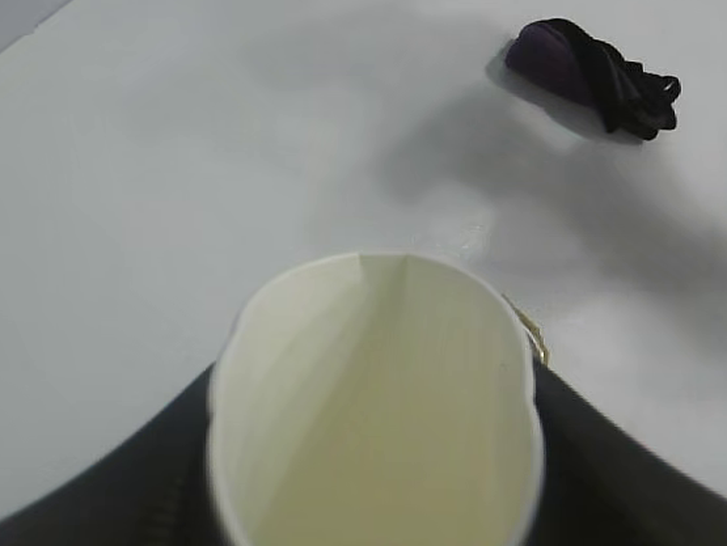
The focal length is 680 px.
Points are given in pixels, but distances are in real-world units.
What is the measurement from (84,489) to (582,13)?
450 millimetres

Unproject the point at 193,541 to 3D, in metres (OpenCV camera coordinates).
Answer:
(-0.023, 0.036, 0.093)

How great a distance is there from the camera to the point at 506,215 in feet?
1.265

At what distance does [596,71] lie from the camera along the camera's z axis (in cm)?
39.2

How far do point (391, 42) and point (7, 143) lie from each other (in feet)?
0.698

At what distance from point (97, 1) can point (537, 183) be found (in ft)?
0.860

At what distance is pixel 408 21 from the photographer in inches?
15.97

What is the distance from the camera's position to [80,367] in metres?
0.307

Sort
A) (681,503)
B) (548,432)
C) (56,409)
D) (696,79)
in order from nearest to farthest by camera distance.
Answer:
(681,503) < (548,432) < (56,409) < (696,79)

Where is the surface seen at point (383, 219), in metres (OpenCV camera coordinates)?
(0.011, -0.029, 0.365)

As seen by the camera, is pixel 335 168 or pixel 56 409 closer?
pixel 56 409

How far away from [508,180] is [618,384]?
130 millimetres

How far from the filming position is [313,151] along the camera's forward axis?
1.200 feet

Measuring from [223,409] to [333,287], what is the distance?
3.9cm

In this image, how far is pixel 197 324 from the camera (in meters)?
0.325

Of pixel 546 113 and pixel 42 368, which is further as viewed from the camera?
pixel 546 113

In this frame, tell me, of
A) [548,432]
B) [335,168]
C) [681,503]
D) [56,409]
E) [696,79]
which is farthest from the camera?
[696,79]

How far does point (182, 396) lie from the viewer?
10.5 centimetres

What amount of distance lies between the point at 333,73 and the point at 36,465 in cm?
24.5

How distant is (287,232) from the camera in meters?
0.350

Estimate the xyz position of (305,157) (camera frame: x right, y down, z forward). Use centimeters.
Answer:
(-3.1, -6.2, 36.3)

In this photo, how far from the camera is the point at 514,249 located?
38.0cm
